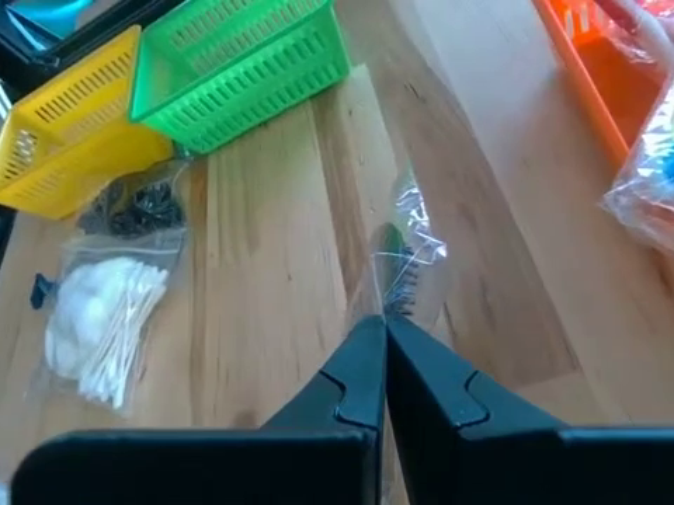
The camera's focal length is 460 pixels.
Operator: Guess how far the spot at pixel 384,375 is from the lens.
Robot: About 7.4 centimeters.
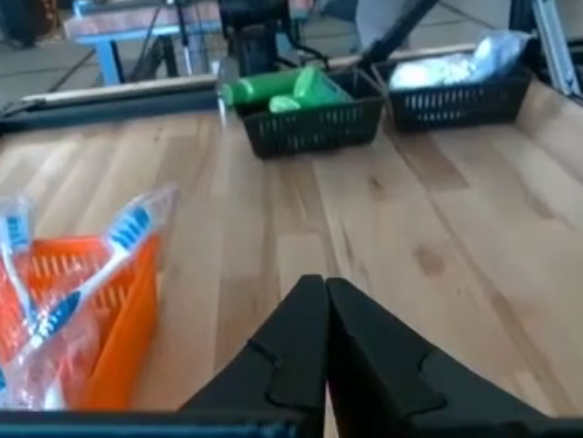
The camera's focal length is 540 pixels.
Operator: Guess how far the spot at pixel 263,329 is from the lens.
Robot: About 8.0 centimeters.
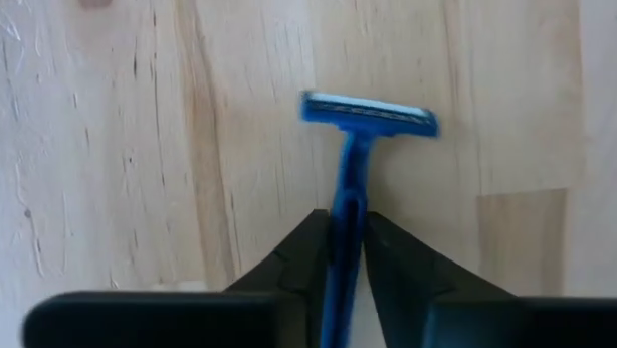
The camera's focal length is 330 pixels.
Operator: Guess how far the spot at pixel 131,21 is from the lens.
Robot: About 9.3 centimeters.
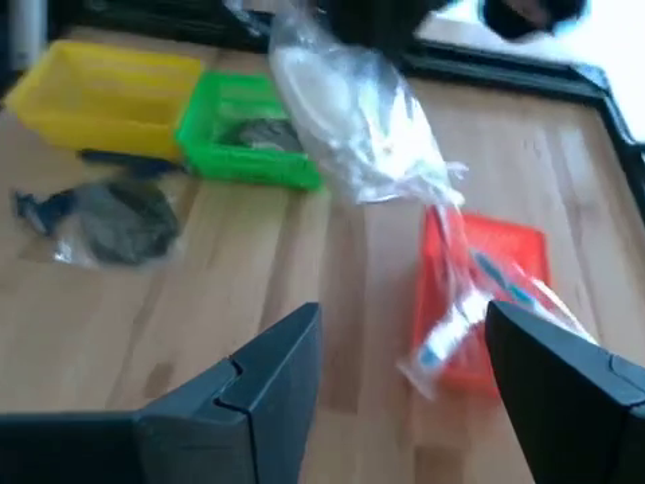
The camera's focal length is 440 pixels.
Operator: Guess how far the spot at pixel 8,229 is from the lens.
Robot: About 40.8 centimeters.
